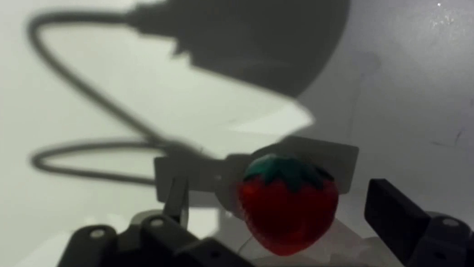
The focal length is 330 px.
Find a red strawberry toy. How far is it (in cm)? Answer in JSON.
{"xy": [288, 190], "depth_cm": 15.0}
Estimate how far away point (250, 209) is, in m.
0.16
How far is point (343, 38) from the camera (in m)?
0.15
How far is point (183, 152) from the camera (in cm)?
17.8
